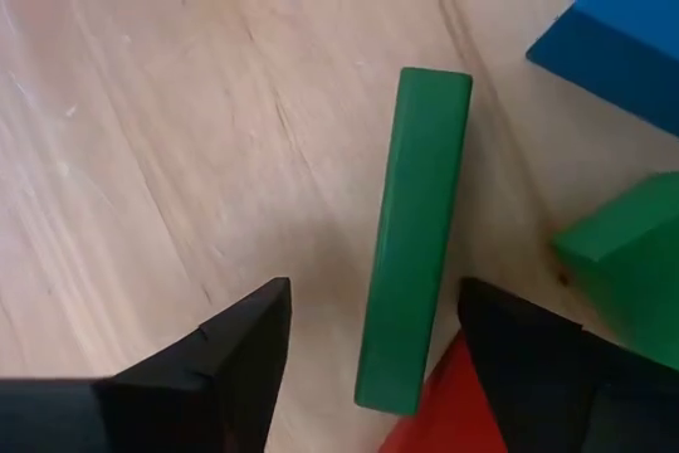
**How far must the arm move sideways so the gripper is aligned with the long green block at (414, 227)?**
right by 0.005 meters

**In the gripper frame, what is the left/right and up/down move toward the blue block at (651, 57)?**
right by 0.041 meters; up by 0.060 meters

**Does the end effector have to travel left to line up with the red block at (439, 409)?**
no

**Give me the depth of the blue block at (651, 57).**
0.066 meters

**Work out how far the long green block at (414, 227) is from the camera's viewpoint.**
0.084 meters

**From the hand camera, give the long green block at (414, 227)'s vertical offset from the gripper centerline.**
up by 0.027 meters

